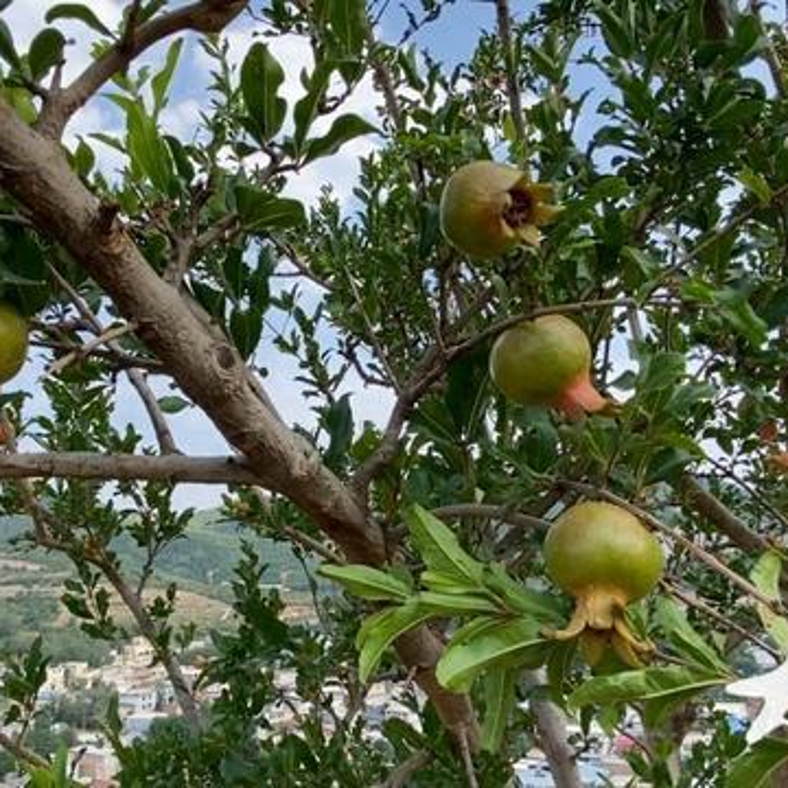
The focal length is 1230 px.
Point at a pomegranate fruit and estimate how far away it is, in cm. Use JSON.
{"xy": [603, 576], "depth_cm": 57.8}
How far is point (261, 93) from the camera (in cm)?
67.4
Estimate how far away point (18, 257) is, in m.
0.609
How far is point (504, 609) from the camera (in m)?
0.583
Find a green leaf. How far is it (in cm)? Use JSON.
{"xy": [644, 686], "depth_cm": 52.9}
